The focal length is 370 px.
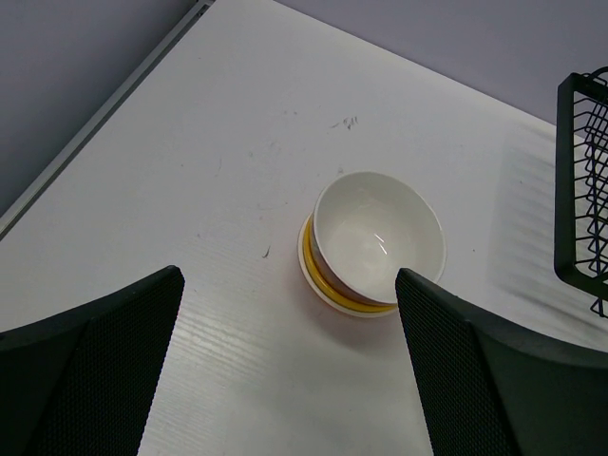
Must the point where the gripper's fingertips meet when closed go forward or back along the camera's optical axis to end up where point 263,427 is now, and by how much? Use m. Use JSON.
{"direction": "forward", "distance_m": 0.156}

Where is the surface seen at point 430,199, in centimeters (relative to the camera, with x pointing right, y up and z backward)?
(15.5, 3.8, -44.9)

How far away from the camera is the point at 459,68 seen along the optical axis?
21.77 inches

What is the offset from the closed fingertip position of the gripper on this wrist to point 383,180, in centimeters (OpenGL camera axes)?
(7.6, 6.1, -17.4)

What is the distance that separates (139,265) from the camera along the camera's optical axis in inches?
13.57

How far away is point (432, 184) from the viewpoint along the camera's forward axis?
18.11 inches

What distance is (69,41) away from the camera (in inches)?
14.91

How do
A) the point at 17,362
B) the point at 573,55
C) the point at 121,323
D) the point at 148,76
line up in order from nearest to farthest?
the point at 17,362
the point at 121,323
the point at 148,76
the point at 573,55

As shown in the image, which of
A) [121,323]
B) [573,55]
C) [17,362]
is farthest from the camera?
[573,55]

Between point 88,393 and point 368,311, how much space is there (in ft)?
0.78

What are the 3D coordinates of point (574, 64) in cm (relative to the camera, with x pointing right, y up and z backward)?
(36.6, 22.4, -49.6)

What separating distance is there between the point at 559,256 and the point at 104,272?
1.276 feet

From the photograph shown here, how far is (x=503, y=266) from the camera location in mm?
427

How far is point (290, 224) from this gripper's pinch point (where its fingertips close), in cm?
24.7

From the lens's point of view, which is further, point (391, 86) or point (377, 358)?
point (391, 86)

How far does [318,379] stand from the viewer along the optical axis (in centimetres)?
33.1

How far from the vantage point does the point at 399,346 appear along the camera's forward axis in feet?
1.18

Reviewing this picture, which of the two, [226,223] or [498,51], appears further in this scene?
[498,51]

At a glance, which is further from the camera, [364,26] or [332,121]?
[364,26]

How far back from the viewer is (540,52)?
49.8 centimetres

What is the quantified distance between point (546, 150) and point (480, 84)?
13.8 cm

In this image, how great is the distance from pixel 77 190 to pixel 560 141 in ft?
1.58

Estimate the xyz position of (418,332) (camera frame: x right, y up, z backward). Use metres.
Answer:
(0.038, -0.033, -0.120)

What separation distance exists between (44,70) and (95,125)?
2.72 inches

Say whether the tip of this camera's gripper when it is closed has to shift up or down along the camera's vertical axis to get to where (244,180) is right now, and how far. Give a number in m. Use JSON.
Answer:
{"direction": "up", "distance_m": 0.072}

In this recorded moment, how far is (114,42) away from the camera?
0.44 metres

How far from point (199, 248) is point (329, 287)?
0.460 feet
